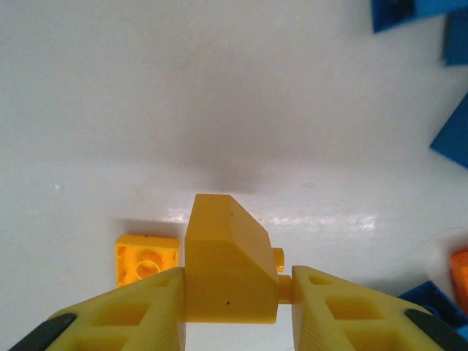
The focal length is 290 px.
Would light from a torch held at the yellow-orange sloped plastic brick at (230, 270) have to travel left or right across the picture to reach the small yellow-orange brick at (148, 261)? left
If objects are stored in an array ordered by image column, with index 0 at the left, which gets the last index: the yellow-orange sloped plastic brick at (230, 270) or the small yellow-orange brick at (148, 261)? the yellow-orange sloped plastic brick
